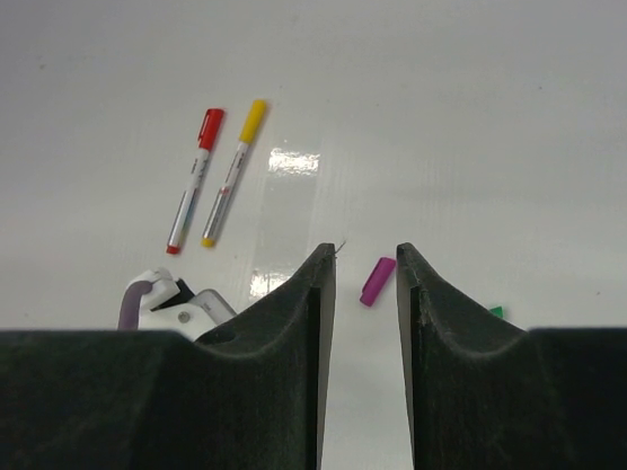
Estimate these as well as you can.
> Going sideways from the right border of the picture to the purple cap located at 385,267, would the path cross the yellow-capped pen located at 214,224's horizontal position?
No.
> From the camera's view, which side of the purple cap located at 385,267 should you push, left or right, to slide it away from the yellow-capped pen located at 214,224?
Left.
